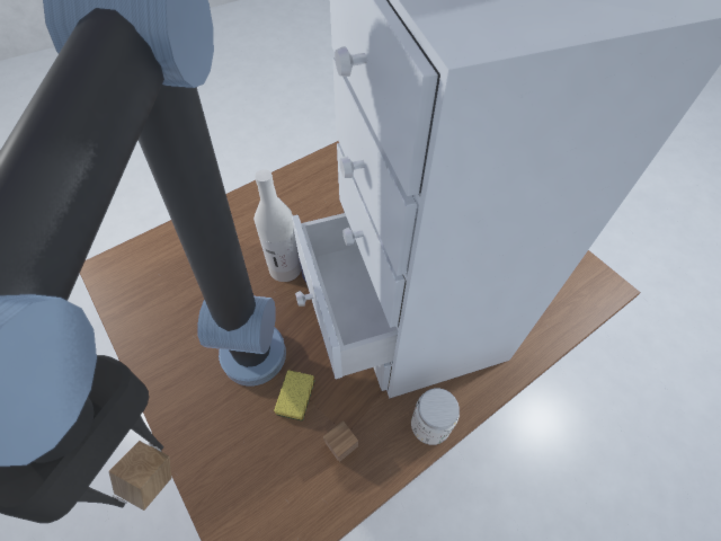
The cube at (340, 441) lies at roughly 81.4 centimeters from the camera.
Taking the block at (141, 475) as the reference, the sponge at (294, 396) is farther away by 37.4 centimeters.
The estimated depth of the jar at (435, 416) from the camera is 77.4 centimeters.
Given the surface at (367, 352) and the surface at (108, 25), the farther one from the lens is the surface at (367, 352).
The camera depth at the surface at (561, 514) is 134.8 centimeters.
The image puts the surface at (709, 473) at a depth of 141.1 centimeters.
